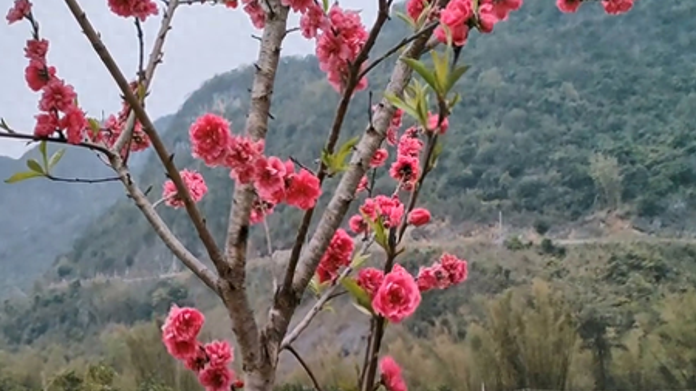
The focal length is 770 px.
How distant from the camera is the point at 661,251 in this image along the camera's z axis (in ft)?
51.6

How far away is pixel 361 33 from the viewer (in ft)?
2.59

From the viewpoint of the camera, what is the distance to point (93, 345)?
16511 mm

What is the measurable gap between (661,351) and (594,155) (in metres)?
11.1

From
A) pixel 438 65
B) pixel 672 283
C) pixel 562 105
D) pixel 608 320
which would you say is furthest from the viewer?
pixel 562 105

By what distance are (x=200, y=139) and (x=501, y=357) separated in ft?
28.8

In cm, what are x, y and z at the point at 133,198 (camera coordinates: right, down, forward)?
(-22, 0, 80)

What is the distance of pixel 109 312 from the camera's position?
752 inches

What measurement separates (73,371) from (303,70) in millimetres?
20120

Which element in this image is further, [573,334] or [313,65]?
[313,65]

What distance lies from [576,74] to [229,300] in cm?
2505

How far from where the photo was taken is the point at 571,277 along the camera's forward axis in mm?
15359

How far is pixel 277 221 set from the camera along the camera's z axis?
7.78 m

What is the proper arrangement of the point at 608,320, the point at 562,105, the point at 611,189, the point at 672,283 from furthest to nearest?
the point at 562,105 → the point at 611,189 → the point at 672,283 → the point at 608,320

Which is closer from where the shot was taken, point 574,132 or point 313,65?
point 574,132

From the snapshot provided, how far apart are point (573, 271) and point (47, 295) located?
1346 centimetres

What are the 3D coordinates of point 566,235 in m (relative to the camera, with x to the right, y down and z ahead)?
(5.12, 0.95, 18.54)

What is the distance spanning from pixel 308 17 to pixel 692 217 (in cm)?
1914

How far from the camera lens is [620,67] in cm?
2413

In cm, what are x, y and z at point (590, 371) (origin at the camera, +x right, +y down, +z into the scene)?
(300, 219, 976)

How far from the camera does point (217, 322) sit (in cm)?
793

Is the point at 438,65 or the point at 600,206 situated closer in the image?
the point at 438,65

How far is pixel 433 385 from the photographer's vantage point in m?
9.50
